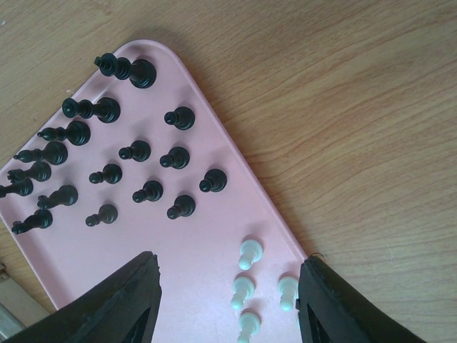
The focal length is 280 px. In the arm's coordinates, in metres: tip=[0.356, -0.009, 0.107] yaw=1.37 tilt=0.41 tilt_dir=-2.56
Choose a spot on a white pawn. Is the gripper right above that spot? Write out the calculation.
White pawn: pixel (251, 250)
Going straight down, the gripper lands at: (272, 204)
Offset right in the picture: about -0.014 m
Offset up in the picture: about -0.033 m
Picture right, in the arm's axes = (cos(yaw), sin(yaw)) = (cos(1.37), sin(1.37)) = (0.199, 0.980)
Picture up, in the arm's axes = (-sin(yaw), cos(yaw)) = (-0.980, 0.199)
Move = offset right * picture right + offset up * picture up = -0.014 * (0.199, 0.980) + (-0.033) * (-0.980, 0.199) = (0.030, -0.020) m
Target = tip + move = (0.356, -0.009) + (0.030, -0.020) = (0.386, -0.029) m
Length of the move = sqrt(0.030^2 + (-0.020)^2) = 0.036 m
Lined up (within 0.02 m)? 0.036 >= 0.02, so no
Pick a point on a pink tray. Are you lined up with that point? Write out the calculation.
Pink tray: pixel (70, 255)
Going straight down, the gripper lands at: (272, 204)
Offset right in the picture: about -0.179 m
Offset up in the picture: about -0.066 m
Picture right, in the arm's axes = (cos(yaw), sin(yaw)) = (cos(1.37), sin(1.37)) = (0.199, 0.980)
Picture up, in the arm's axes = (-sin(yaw), cos(yaw)) = (-0.980, 0.199)
Move = offset right * picture right + offset up * picture up = -0.179 * (0.199, 0.980) + (-0.066) * (-0.980, 0.199) = (0.029, -0.189) m
Target = tip + move = (0.356, -0.009) + (0.029, -0.189) = (0.385, -0.198) m
Length of the move = sqrt(0.029^2 + (-0.189)^2) = 0.191 m
Lined up (within 0.02 m)? 0.191 >= 0.02, so no
